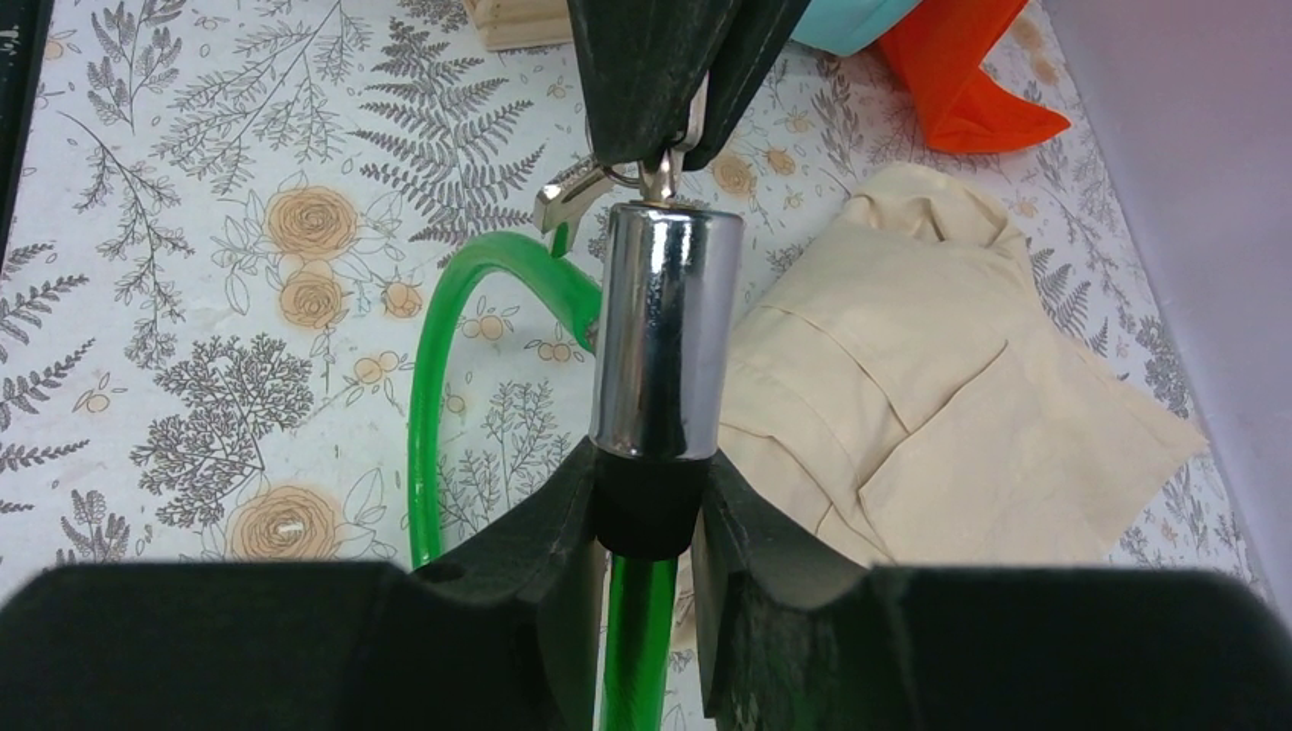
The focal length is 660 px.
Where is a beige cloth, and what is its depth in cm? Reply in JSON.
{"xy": [934, 430], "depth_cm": 31.0}
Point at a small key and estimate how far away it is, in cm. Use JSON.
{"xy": [581, 183], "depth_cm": 11.2}
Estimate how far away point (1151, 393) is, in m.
0.472
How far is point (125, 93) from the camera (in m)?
0.306
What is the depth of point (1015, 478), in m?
0.333
